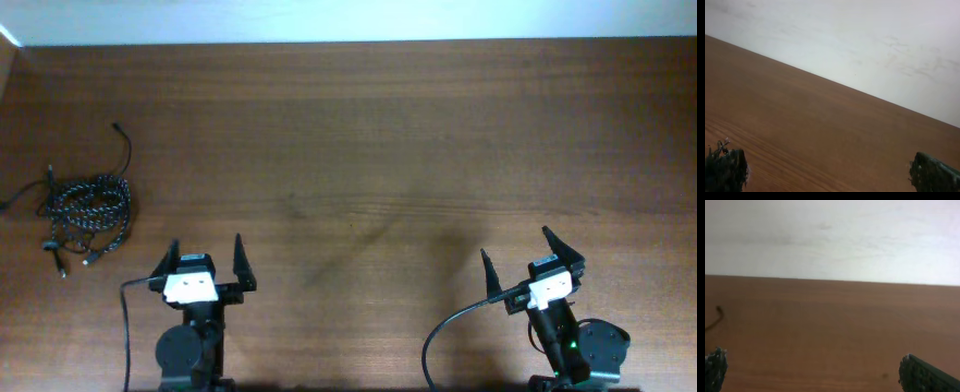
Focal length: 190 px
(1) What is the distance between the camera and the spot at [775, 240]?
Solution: Around 0.574 m
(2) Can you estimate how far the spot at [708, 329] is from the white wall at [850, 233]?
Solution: Around 0.452 m
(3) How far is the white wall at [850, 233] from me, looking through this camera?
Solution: Around 0.563 m
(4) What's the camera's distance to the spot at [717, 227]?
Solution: Around 0.555 m
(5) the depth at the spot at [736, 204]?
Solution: Around 0.525 m
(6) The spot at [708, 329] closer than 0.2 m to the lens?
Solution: No
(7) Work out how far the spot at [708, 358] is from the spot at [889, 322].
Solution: Around 0.409 m
